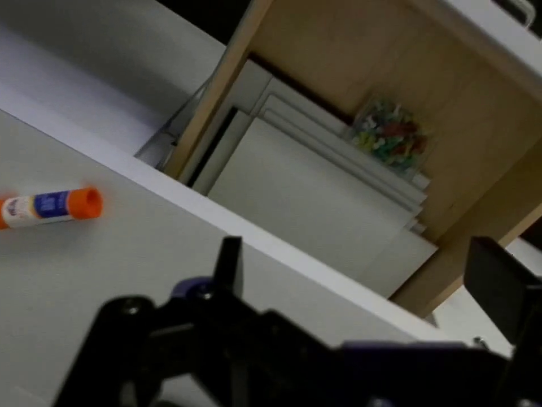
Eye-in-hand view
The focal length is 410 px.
- Calculate the distance from point (114, 74) to point (356, 314). Report lengths in cm.
- 45.7 centimeters
- farther from camera: point (114, 74) than point (114, 196)?
- yes
- In terms of distance to the camera, which is greater: point (424, 59) or point (75, 187)?
- point (424, 59)
